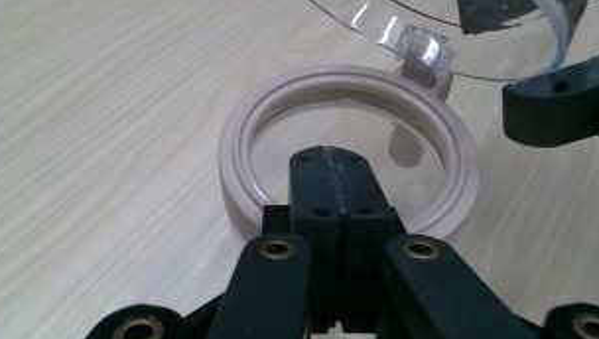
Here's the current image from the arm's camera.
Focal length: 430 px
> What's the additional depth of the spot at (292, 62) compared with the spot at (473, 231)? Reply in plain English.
Close to 87mm.
